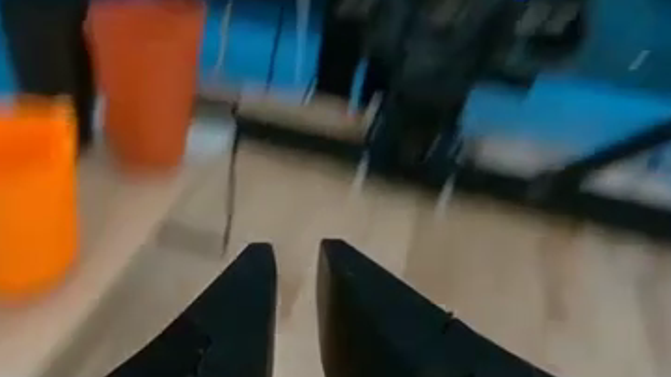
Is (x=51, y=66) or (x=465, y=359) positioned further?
(x=51, y=66)

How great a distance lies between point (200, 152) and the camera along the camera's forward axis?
19.39 inches

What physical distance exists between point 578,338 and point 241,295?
0.58m

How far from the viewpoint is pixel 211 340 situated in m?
0.07

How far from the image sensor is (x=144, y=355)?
0.06 m

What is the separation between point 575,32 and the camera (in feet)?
1.50

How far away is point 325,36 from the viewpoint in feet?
3.33

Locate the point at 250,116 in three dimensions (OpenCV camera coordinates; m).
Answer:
(-0.116, -0.097, 0.809)

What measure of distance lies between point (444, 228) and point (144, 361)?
660mm

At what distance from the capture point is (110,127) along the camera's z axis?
0.44 meters

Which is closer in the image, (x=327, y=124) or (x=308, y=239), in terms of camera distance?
(x=308, y=239)

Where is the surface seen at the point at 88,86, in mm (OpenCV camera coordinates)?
(-189, -78, 437)

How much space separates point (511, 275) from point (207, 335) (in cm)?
62.4

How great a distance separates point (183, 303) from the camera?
21.56 inches

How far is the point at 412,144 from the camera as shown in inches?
30.10

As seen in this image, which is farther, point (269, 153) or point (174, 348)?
point (269, 153)

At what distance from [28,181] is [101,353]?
0.24 meters

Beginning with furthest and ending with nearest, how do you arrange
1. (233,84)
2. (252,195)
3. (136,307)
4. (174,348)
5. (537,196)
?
(233,84) → (537,196) → (252,195) → (136,307) → (174,348)

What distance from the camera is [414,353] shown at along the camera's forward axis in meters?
0.07

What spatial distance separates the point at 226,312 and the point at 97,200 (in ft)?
1.24

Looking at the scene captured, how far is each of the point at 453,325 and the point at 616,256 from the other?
0.71 metres

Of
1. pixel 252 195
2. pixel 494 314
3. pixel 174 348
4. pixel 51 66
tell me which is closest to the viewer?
pixel 174 348

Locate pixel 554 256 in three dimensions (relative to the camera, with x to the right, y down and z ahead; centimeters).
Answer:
(23.3, 7.3, 69.9)
